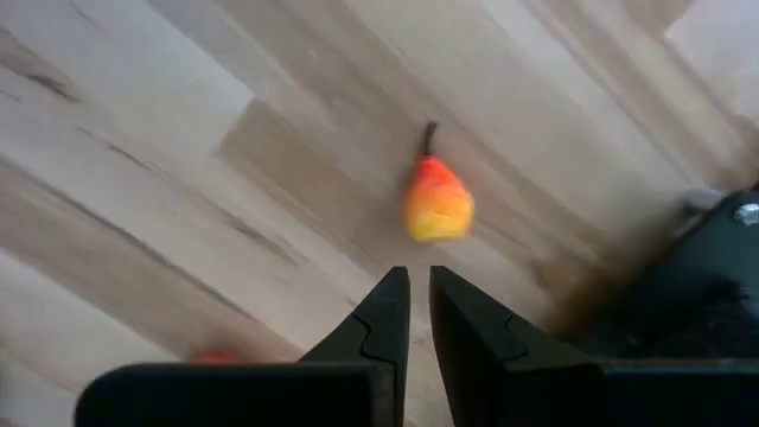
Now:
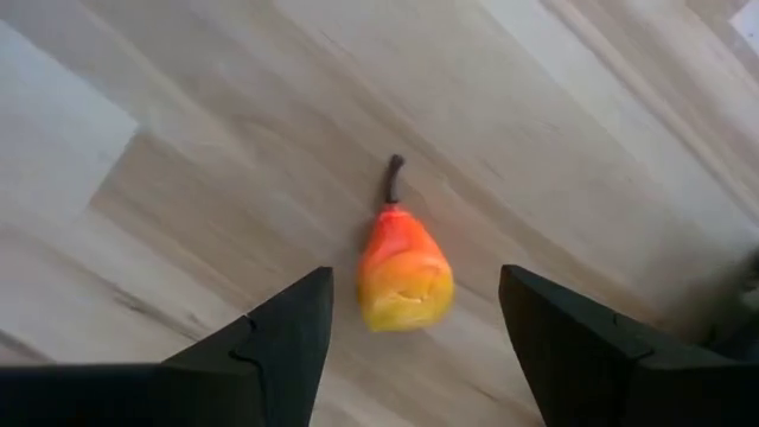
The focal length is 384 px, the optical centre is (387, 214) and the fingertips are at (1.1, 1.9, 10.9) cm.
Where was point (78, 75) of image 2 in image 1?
[214, 57]
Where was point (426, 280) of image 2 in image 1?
[454, 204]
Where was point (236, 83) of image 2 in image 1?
[324, 68]
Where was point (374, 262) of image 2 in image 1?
[418, 192]
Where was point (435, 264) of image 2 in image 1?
[460, 193]
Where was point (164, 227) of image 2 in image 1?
[267, 171]
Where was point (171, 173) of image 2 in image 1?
[275, 131]
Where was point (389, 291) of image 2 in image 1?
[429, 210]
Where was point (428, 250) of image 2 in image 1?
[455, 185]
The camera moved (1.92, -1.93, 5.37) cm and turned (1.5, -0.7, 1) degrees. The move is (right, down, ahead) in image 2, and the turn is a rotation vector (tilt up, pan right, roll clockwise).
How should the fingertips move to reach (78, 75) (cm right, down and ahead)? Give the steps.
Same point in image 1: (214, 57)
Lens distortion: small
Corrected for the turn = (214, 57) rotated by (-1.5, 0.7, -1) degrees = (219, 72)
Shift in x = 219 - 78 = 141 px
Pixels from centre = 219 - 387 = -168 px
Depth = (focal length * move right - pixels from centre * move ahead) / shift = (384 * 1.92 - (-168) * 5.37) / 141 = (737.28 - (-902.16)) / 141 = 1639.44 / 141 = 11.6 cm
Right of the camera: about -9.5 cm
Down from the camera: about -4.3 cm
Offset = (right, down, depth) - fingertips = (-9.5, -4.3, 11.6) - (1.1, 1.9, 10.9) = (-10.6, -6.2, 0.7) cm
Between the fingers? no
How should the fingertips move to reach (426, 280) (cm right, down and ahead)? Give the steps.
Same point in image 1: (454, 204)
Lens distortion: small
Corrected for the turn = (454, 204) rotated by (-1.5, 0.7, -1) degrees = (459, 213)
Shift in y = 213 - 280 = -67 px
Pixels from centre = 213 - 214 = -1 px
Depth = (focal length * move down - pixels from centre * move ahead) / shift = (384 * (-1.93) - (-1) * 5.37) / (-67) = (-741.12 - (-5.37)) / (-67) = -735.75 / (-67) = 11.0 cm
Right of the camera = (x - centre x) * depth / focal length = (426 - 387) * 11.0 / 384 = 1.1 cm
Down from the camera = (y - centre y) * depth / focal length = (280 - 214) * 11.0 / 384 = 1.9 cm
Offset = (right, down, depth) - fingertips = (1.1, 1.9, 11.0) - (1.1, 1.9, 10.9) = (0.0, 0.0, 0.1) cm
Between the fingers? yes
